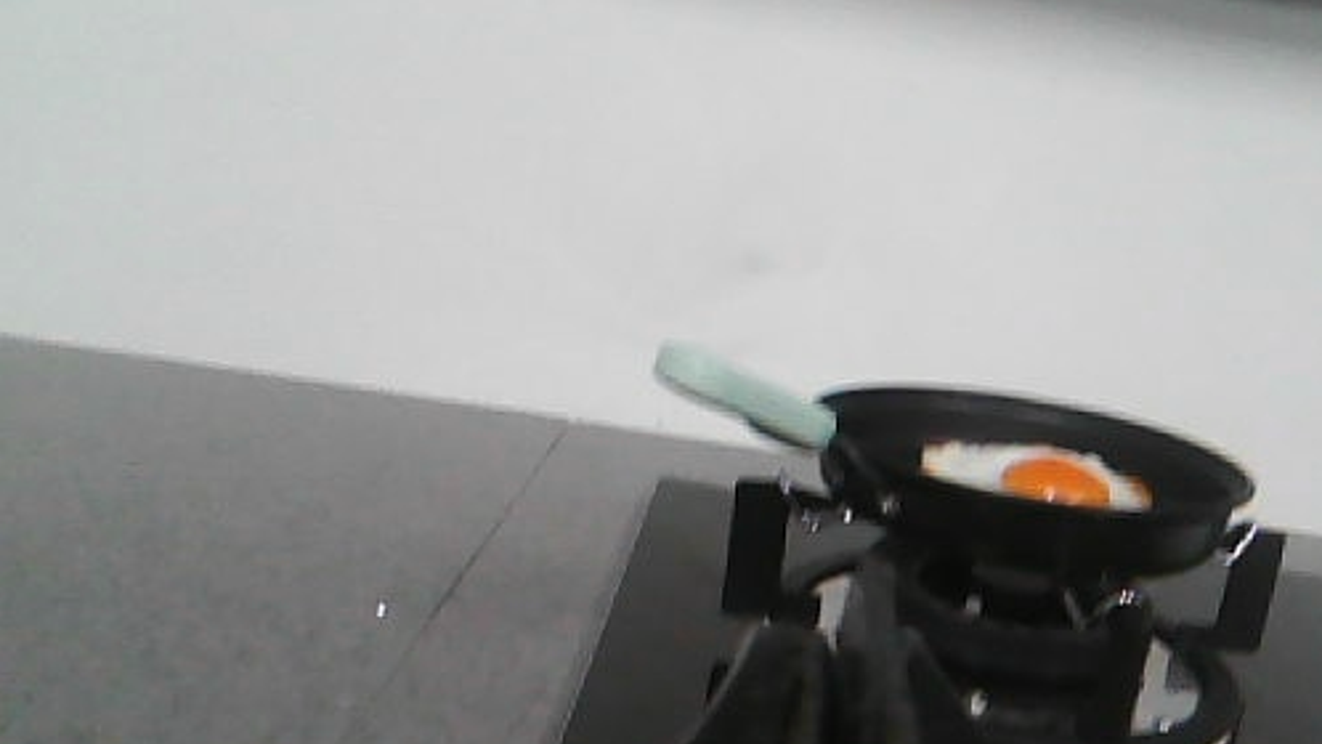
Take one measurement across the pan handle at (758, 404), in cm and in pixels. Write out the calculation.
Physical span ≈ 6.2 cm
Endpoints: (656, 356), (829, 437)
Span in the image = √((829 − 656)² + (437 − 356)²) = 191 px
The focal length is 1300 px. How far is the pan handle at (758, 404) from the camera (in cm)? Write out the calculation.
Distance from the camera = focal length × physical span / span in the image = 1300 × 6.2 / 191 = 42.2 cm
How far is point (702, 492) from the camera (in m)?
0.656
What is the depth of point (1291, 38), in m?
0.706
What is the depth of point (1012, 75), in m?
0.703
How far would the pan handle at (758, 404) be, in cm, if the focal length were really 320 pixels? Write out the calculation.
Distance from the camera = focal length × physical span / span in the image = 320 × 6.2 / 191 = 10.4 cm
